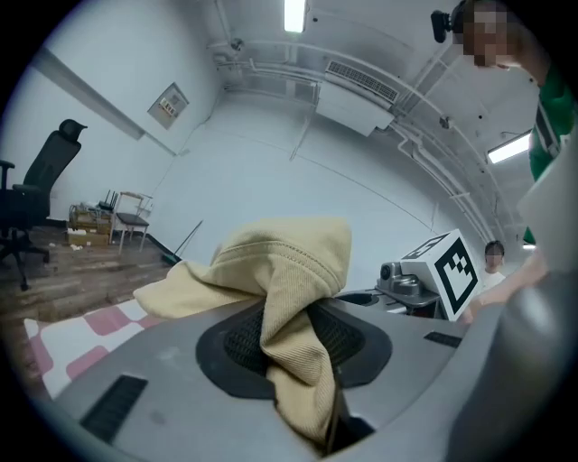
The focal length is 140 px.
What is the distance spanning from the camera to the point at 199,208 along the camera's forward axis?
1710 millimetres

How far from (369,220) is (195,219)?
8.025ft

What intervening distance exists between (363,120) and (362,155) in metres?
0.527

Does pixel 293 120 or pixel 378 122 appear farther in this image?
pixel 293 120

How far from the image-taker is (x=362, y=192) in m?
1.767

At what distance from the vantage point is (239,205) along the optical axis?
1.729m

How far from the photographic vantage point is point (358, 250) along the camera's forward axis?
171.5 cm

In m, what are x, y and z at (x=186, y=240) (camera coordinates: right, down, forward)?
(-1.511, 0.144, 1.678)

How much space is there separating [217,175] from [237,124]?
0.934 metres

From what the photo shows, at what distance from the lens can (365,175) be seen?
1.783m

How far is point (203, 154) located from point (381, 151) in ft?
9.309

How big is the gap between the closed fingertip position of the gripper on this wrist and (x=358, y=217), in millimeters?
1877

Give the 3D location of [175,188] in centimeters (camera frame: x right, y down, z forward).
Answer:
(-181.7, -66.6, 171.0)

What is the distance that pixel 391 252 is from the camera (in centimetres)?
171.8

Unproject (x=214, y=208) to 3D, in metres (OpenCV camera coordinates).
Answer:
(-1.058, -0.298, 1.717)

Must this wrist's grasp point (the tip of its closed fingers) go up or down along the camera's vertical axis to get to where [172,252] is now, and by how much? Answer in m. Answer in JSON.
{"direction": "down", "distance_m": 0.274}

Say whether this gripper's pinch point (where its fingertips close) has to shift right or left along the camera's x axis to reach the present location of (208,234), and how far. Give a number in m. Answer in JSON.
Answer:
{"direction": "left", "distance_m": 1.148}

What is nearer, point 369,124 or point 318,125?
point 369,124

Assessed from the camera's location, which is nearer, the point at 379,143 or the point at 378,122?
the point at 378,122

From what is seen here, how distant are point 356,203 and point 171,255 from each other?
2.750 m

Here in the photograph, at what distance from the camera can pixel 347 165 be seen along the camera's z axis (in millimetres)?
1786

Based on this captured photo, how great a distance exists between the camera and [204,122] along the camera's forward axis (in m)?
1.778

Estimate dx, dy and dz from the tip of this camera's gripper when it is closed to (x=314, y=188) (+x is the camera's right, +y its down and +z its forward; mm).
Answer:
(299, -619, 1649)

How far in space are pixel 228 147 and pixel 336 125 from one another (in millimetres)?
1710

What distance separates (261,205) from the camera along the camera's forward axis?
173.4 cm
